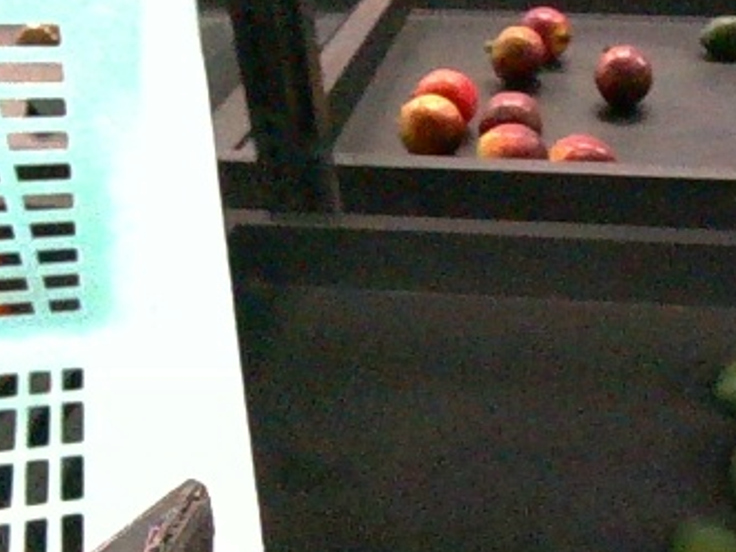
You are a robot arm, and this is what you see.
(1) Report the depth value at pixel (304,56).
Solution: 824 mm
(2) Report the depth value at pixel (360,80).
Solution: 1195 mm
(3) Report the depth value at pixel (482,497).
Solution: 615 mm
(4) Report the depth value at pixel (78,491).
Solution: 386 mm
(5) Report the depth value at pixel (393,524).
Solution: 604 mm
